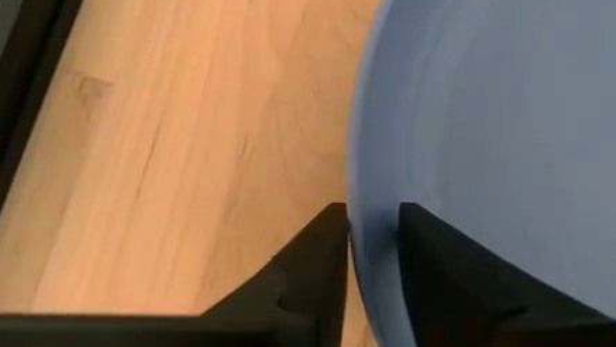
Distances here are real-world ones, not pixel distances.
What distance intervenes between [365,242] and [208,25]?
7.7cm

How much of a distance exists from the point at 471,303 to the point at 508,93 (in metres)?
0.063

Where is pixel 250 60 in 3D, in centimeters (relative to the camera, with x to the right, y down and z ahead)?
(-1.6, -3.2, 12.7)

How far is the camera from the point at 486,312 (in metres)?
0.060

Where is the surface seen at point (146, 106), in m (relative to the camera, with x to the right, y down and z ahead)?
(-0.046, -0.019, 0.131)

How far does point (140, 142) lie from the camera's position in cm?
13.1

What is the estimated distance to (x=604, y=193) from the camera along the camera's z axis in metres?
0.108

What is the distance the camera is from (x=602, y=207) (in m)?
0.108

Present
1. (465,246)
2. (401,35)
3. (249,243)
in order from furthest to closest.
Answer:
(249,243) → (401,35) → (465,246)

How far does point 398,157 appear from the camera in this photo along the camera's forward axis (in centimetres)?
10.5

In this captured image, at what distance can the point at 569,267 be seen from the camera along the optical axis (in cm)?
10.9

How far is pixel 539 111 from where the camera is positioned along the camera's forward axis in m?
0.108

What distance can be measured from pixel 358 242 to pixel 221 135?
55mm

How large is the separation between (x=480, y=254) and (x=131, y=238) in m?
0.098

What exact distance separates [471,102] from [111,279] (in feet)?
0.361

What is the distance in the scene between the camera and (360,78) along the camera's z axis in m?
0.096

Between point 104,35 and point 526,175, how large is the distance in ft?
0.404

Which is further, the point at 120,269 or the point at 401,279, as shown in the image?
the point at 120,269

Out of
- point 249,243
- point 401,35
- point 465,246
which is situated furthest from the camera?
point 249,243

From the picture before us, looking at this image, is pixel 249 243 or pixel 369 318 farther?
pixel 249 243

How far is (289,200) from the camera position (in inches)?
4.94

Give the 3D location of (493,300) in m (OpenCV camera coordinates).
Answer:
(0.025, 0.017, 0.060)

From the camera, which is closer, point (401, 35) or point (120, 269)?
point (401, 35)
